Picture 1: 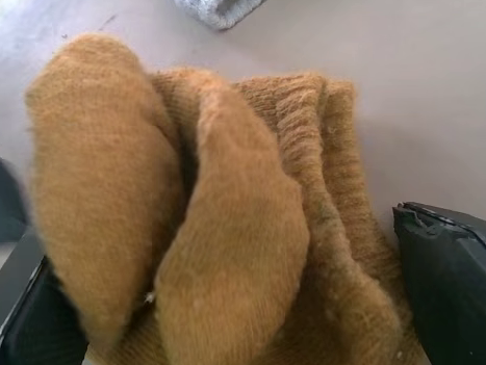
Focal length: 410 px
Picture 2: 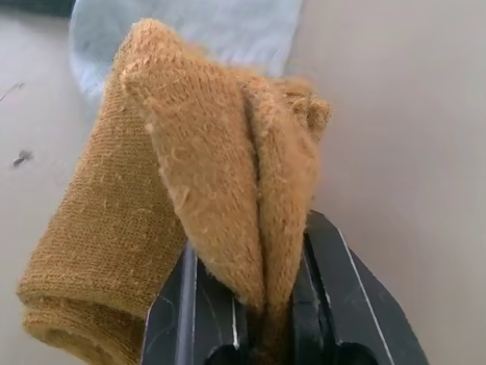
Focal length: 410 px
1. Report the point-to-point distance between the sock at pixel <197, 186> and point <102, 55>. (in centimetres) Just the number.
12
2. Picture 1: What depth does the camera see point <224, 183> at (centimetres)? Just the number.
6
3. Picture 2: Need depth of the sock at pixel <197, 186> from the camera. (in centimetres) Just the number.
6
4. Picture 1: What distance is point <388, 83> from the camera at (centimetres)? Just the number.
12
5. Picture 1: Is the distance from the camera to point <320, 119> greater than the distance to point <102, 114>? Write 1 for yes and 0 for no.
1
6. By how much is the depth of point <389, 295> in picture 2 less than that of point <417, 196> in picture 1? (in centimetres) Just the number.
4
